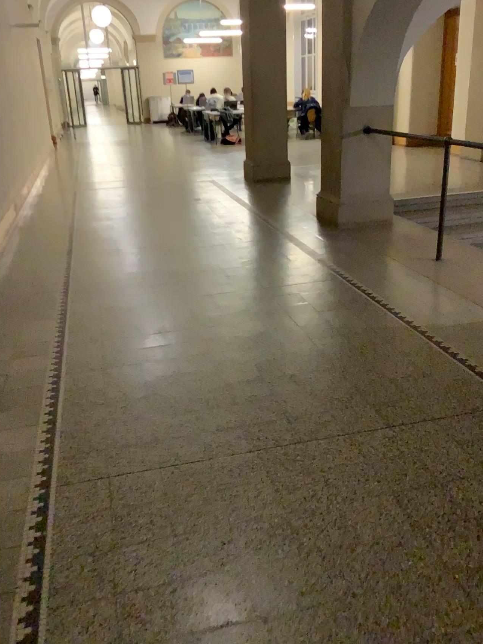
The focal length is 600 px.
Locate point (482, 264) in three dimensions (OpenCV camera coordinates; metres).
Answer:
(1.87, -0.44, 4.62)

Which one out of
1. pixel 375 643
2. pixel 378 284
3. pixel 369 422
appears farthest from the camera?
pixel 378 284

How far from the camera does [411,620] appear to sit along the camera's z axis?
1.68 meters

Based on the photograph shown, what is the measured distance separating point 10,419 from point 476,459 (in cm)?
206

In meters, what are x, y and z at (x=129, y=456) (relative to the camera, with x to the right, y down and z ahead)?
(-0.46, 0.56, 2.49)

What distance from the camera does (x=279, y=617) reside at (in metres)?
1.70

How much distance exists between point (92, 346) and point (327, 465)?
1.74 m

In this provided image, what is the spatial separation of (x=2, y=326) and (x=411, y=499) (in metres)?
2.87

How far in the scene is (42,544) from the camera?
2.02 meters

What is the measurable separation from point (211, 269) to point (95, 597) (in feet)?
10.9

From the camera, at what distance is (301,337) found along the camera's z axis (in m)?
3.52

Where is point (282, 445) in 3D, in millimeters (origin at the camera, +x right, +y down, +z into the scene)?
(169, 515, 2513)

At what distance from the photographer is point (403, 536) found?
1.99 m

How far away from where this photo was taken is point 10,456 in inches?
99.7

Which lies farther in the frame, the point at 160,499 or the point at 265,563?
the point at 160,499

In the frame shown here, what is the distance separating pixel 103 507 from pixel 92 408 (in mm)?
762

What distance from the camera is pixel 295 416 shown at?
107 inches

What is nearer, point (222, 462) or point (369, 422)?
point (222, 462)

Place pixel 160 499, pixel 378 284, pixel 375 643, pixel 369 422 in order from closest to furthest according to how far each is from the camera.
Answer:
pixel 375 643 → pixel 160 499 → pixel 369 422 → pixel 378 284

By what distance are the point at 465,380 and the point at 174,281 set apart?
2.42 metres

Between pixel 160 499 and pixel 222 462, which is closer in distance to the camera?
pixel 160 499

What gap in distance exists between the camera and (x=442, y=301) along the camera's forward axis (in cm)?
395

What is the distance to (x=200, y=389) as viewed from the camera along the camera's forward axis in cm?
299
